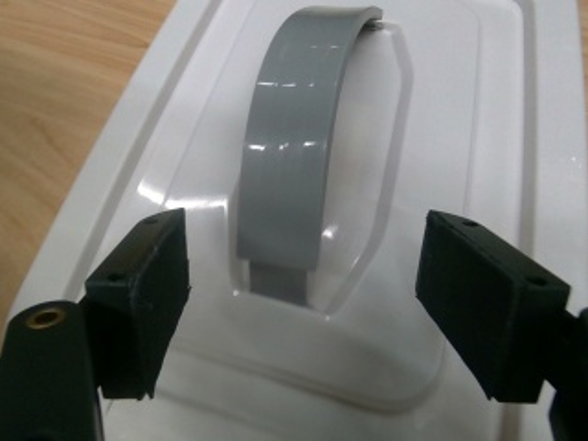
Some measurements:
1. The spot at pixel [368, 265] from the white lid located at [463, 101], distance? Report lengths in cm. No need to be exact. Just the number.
8
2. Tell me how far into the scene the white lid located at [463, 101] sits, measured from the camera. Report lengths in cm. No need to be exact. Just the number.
15
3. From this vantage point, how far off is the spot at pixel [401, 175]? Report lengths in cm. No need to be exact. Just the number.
14
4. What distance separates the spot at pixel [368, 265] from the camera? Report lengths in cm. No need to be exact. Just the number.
13
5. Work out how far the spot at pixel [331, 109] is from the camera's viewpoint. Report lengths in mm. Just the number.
106
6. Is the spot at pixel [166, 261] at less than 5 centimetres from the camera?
Nope
